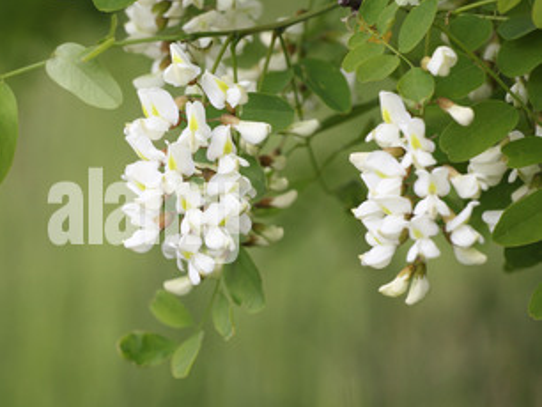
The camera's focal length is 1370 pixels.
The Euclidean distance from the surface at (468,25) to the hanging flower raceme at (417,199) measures 7.2 centimetres.
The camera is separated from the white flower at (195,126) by 53.1 centimetres.
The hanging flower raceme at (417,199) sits 55.2 centimetres from the camera.
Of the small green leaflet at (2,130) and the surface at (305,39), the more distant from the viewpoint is the surface at (305,39).
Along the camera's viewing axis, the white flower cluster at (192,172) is 53.2 centimetres out.
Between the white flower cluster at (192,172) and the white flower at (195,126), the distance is 1.8 centimetres.
